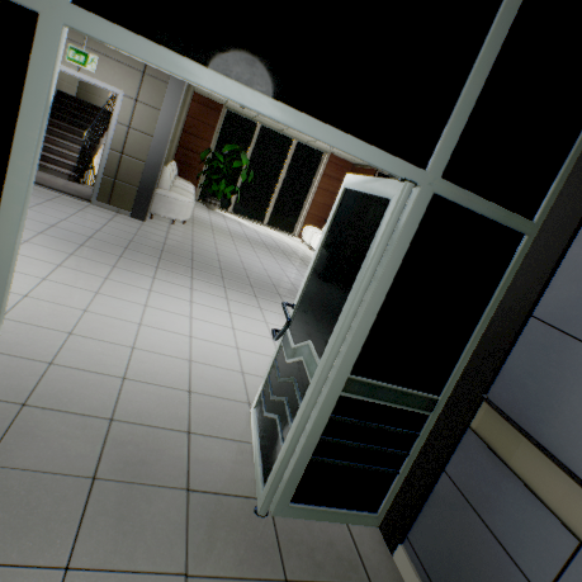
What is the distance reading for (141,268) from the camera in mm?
5533

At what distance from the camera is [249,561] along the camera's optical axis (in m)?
2.03

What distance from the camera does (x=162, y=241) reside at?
7.30m

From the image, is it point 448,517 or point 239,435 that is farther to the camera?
point 239,435

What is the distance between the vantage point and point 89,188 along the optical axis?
928 centimetres

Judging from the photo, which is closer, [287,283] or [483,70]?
[483,70]

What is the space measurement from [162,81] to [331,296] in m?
6.95

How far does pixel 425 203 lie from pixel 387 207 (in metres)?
0.18

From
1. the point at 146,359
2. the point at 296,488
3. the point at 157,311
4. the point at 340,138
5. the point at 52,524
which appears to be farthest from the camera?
the point at 157,311

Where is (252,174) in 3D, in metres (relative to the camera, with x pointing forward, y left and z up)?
(13.63, 1.28, 3.92)

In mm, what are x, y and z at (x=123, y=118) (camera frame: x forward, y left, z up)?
(7562, 3103, 3199)

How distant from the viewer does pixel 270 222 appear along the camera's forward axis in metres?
15.3

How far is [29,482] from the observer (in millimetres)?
1996

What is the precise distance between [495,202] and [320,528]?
6.81ft

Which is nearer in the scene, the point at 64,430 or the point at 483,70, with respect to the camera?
the point at 483,70

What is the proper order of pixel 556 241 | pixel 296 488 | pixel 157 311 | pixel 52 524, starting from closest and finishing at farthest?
pixel 52 524
pixel 556 241
pixel 296 488
pixel 157 311

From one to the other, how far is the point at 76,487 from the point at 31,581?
484mm

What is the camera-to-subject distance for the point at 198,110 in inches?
526

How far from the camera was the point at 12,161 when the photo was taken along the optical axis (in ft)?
4.93

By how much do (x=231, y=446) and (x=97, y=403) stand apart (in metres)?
0.94

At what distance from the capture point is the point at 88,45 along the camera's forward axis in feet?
23.2

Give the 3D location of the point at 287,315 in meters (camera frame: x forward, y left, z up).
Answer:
(2.72, 0.03, -0.16)

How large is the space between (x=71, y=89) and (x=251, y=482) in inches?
523
